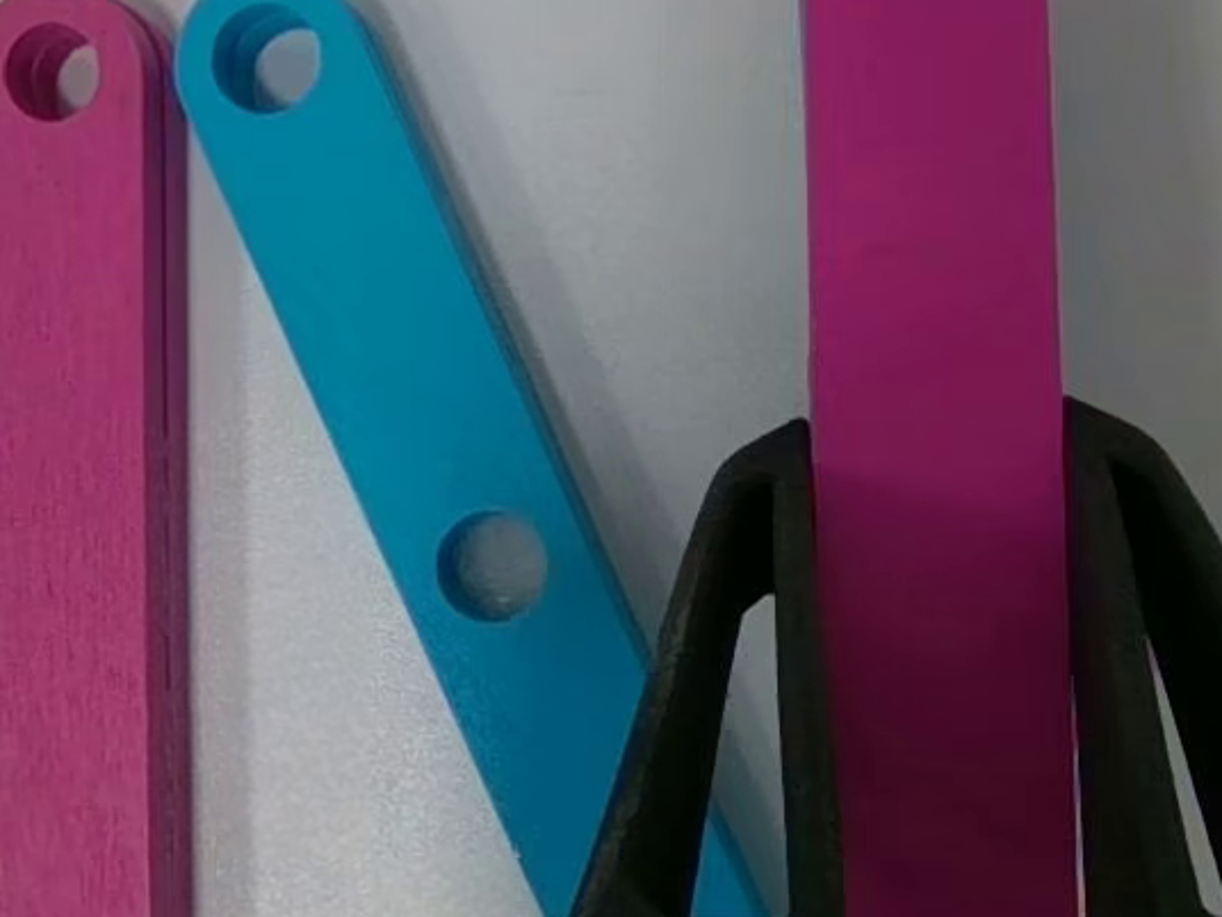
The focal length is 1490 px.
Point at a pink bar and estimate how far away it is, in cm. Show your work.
Location: (924, 144)
Opposite edges: (812, 456), (1065, 441)
Apparent size = √((1065 − 812)² + (456 − 441)²) = 253 px
True size ≈ 2.0 cm
Depth = focal length × true size / apparent size = 1490 × 2.0 / 253 = 11.8 cm
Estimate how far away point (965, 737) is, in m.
0.12
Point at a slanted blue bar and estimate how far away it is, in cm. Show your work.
Location: (388, 372)
Opposite edges: (347, 476), (546, 386)
Apparent size = √((546 − 347)² + (476 − 386)²) = 218 px
True size ≈ 2.0 cm
Depth = focal length × true size / apparent size = 1490 × 2.0 / 218 = 13.7 cm
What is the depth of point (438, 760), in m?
0.14
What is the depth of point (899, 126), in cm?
11.9
